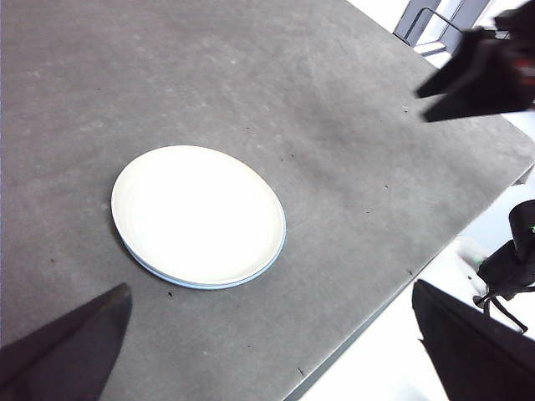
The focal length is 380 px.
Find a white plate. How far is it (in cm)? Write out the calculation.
Location: (198, 213)
Endpoints: (114, 184), (280, 251)
Size in pixels = √((280 − 114)² + (251 − 184)²) = 179 px
Real size ≈ 21.3 cm
Distance from the camera = focal length × real size ÷ size in pixels = 380 × 21.3 ÷ 179 = 45.2 cm
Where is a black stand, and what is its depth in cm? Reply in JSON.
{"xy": [510, 267], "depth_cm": 51.2}
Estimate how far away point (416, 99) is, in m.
0.862
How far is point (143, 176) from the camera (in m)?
0.474
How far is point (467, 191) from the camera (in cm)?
69.3
